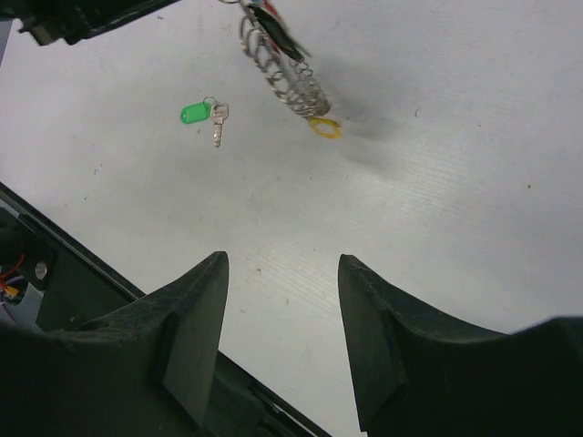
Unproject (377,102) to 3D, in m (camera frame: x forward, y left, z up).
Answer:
(0.345, -0.085, 0.111)

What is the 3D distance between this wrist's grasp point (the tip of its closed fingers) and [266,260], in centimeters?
24.2

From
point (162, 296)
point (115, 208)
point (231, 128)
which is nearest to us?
point (162, 296)

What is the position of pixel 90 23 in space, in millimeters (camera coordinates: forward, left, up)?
(191, 107, 105)

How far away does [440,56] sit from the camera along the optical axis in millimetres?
321

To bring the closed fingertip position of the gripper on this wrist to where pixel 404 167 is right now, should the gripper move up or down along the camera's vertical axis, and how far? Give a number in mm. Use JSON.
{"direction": "up", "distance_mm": 65}

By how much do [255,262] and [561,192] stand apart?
284 millimetres

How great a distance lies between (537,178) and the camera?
281mm

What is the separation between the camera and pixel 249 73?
41.6cm

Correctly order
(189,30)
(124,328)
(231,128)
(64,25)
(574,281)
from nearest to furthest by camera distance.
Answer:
(124,328) → (64,25) → (574,281) → (231,128) → (189,30)

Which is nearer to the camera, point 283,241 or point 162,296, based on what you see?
point 162,296

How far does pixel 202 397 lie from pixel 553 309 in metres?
0.282

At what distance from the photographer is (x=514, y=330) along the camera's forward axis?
282 mm

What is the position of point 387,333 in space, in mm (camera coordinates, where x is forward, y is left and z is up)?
(78, -21, -25)

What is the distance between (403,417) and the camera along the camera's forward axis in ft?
0.233

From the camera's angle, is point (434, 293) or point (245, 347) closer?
point (434, 293)

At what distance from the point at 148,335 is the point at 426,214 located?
0.293 metres

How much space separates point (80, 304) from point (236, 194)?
0.311m

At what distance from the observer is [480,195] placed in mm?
299

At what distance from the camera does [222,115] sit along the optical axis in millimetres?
429

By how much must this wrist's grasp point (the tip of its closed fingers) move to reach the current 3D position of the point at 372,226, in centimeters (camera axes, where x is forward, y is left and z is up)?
(19.0, -8.1, 1.0)

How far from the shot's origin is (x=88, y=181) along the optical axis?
537mm

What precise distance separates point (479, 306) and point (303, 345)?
16.8cm

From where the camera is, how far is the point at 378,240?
0.336 m

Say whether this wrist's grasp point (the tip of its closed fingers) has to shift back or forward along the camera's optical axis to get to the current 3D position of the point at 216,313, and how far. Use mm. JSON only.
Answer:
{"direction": "back", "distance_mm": 26}

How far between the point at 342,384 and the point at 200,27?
1.474 ft

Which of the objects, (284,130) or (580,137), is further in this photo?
(284,130)
